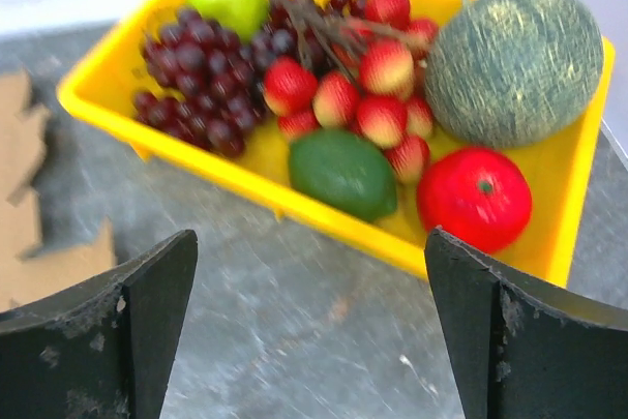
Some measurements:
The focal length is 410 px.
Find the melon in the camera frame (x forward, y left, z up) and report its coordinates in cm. 25.3, -12.5, 7.6
